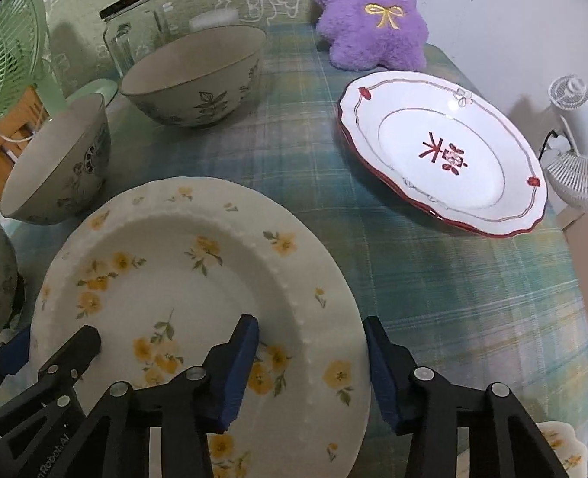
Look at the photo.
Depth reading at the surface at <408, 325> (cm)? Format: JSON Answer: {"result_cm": 13.2}
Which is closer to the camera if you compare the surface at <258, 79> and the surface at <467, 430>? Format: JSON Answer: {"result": "surface at <467, 430>"}
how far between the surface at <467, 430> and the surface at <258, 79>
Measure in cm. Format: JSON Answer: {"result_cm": 34.9}
